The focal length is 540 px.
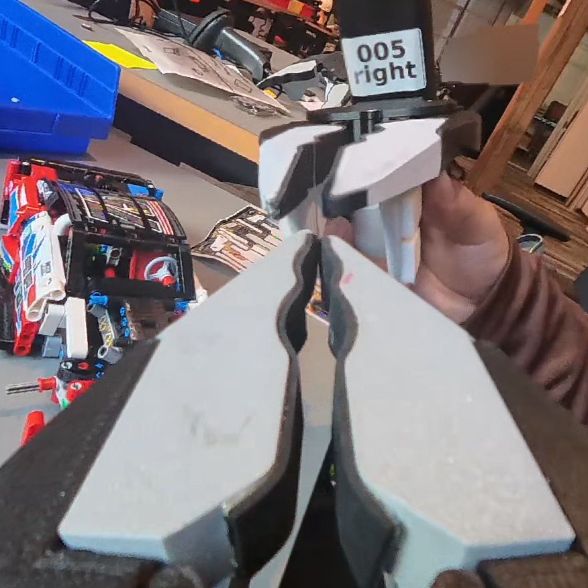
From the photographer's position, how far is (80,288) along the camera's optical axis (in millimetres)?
317

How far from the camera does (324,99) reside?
862 millimetres

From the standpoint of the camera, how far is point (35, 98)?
649 mm

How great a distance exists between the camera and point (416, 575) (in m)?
0.070

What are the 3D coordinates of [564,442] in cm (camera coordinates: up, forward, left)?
(-2.1, 7.5, -3.9)

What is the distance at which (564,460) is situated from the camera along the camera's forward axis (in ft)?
0.237

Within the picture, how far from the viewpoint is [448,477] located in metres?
0.071

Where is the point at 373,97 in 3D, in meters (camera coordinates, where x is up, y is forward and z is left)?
(0.104, 0.284, -0.043)

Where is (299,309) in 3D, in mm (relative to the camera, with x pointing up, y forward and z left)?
(-3, 108, -2)

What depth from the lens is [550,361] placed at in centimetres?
33.1

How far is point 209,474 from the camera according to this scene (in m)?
0.073

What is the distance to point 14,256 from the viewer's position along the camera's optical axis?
358 mm
